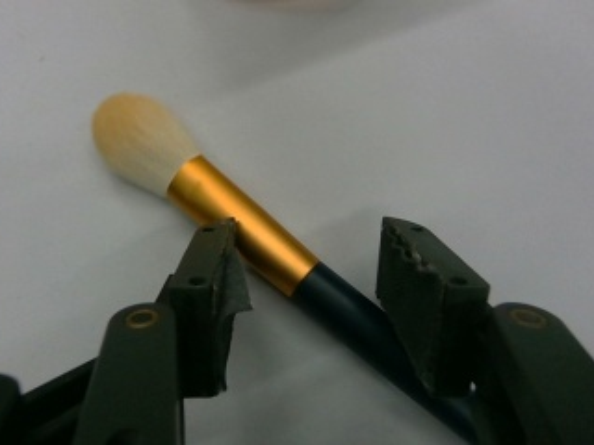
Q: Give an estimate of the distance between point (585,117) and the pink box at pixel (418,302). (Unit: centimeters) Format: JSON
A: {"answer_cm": null}
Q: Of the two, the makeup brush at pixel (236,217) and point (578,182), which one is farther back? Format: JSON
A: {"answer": "point (578,182)"}
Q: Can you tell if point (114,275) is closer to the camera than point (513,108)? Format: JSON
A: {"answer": true}
